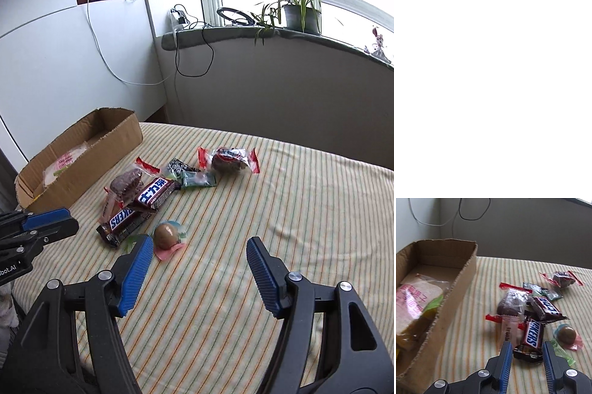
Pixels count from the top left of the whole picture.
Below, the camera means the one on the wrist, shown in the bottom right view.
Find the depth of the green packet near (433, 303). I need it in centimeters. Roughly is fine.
15 cm.
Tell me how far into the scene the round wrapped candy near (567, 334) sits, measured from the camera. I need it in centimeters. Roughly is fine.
19 cm.
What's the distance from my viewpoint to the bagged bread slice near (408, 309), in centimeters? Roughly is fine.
17 cm.
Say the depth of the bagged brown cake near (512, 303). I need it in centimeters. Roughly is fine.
20 cm.
